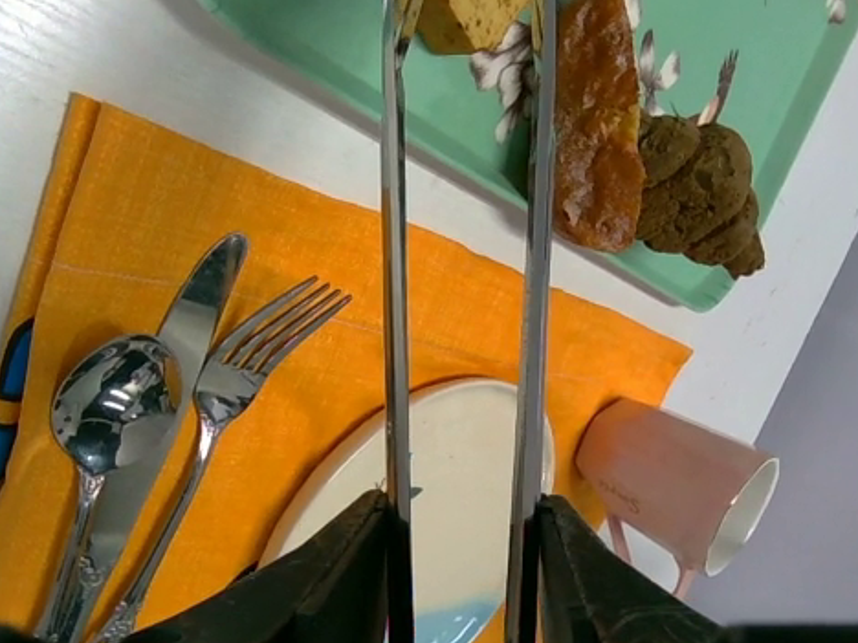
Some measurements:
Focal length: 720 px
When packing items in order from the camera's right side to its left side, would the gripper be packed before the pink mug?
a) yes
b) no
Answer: b
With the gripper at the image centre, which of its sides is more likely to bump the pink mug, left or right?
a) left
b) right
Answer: b
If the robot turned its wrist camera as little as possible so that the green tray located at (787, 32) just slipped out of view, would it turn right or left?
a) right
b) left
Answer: b
